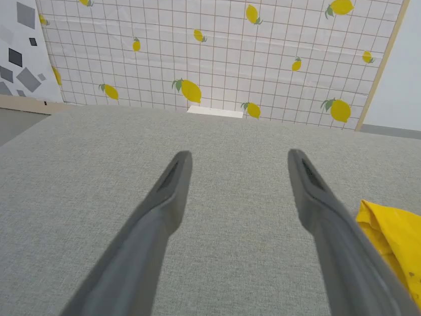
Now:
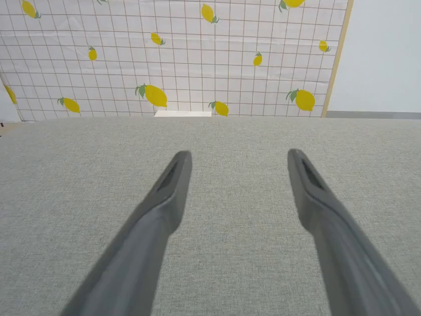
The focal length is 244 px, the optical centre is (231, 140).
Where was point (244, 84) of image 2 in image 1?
[279, 88]
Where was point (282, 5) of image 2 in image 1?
[329, 12]
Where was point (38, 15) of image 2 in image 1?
[90, 4]
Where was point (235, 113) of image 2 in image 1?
[266, 116]
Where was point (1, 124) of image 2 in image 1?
[44, 102]
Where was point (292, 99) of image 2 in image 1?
[327, 108]
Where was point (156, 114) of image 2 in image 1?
[190, 109]
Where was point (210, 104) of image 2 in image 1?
[242, 104]
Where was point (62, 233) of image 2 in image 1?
[104, 219]
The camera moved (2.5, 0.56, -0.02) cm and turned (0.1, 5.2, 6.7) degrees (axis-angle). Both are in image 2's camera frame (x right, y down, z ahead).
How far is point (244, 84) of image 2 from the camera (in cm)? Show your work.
Match in image 1: (279, 88)
Lens distortion: small
Without the rotation = (279, 88) rotated by (-0.1, -5.2, -6.7) degrees = (250, 85)
Disparity in x = 250 - 244 = 6 px, too small to triangulate
Estimated depth: about 93.9 cm
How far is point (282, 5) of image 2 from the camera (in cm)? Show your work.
Match in image 1: (329, 12)
Lens distortion: small
Without the rotation = (329, 12) rotated by (-0.1, -5.2, -6.7) degrees = (289, 7)
Disparity in x = 289 - 282 = 7 px, too small to triangulate
Estimated depth: about 80.3 cm
